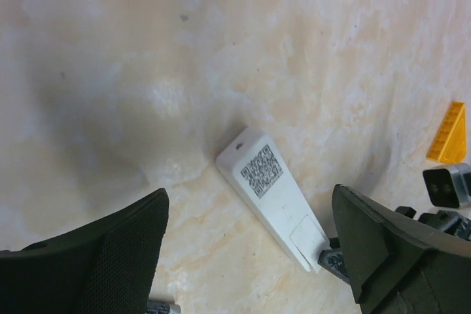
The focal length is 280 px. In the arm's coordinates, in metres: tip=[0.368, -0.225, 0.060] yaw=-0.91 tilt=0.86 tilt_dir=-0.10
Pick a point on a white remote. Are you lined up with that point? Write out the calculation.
White remote: pixel (250, 163)
Where the gripper would land if it went straight down: (210, 171)
Offset right in the picture: about 0.016 m
Offset up in the picture: about 0.008 m
Picture right, in the arm's axes = (cos(yaw), sin(yaw)) = (cos(-0.91), sin(-0.91)) = (0.614, -0.790)
Picture up, in the arm's axes = (-sin(yaw), cos(yaw)) = (0.790, 0.614)
Move = offset right * picture right + offset up * picture up = 0.016 * (0.614, -0.790) + 0.008 * (0.790, 0.614) = (0.016, -0.008) m
Target = tip + move = (0.368, -0.225) + (0.016, -0.008) = (0.384, -0.233) m
Distance to move = sqrt(0.016^2 + (-0.008)^2) = 0.018 m
Lined up (within 0.02 m)? 0.018 < 0.02, so yes
